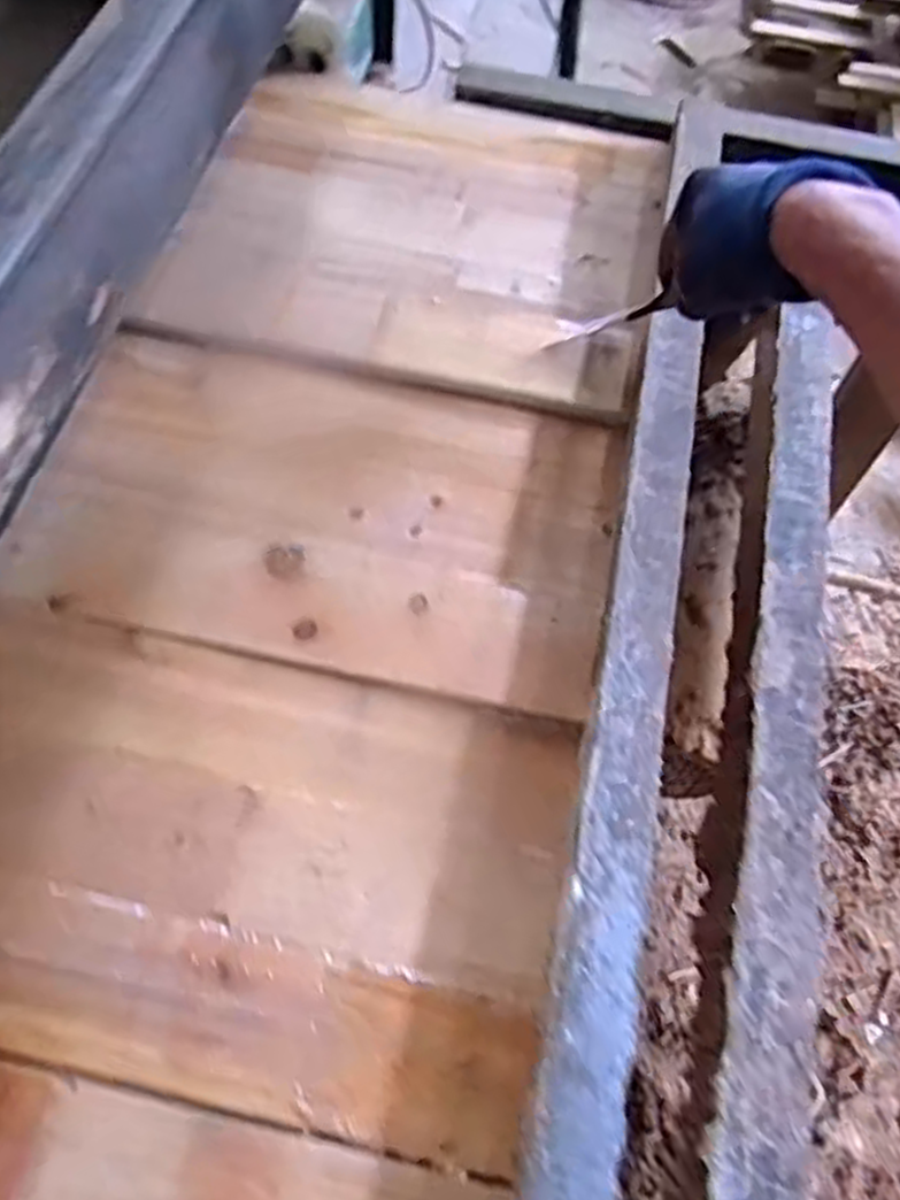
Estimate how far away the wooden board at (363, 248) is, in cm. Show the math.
Endpoints: (167, 241), (643, 337)
Actual size ≈ 39.3 cm
Size in pixels = sqrt((643 - 167)^2 + (337 - 241)^2) = 486 px
Focal length ≈ 900 px
Distance = focal length * actual size / size in pixels = 900 * 39.3 / 486 = 72.8 cm
